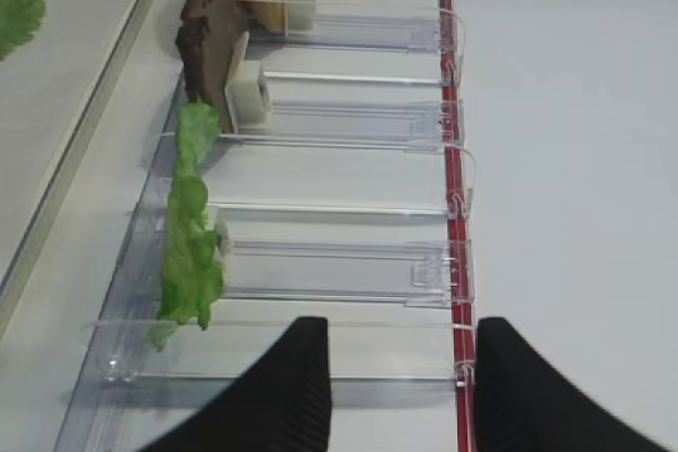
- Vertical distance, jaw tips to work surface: 173 mm
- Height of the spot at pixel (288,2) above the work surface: 42 mm
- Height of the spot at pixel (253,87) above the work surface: 40 mm
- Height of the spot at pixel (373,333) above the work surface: 0 mm
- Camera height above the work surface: 285 mm
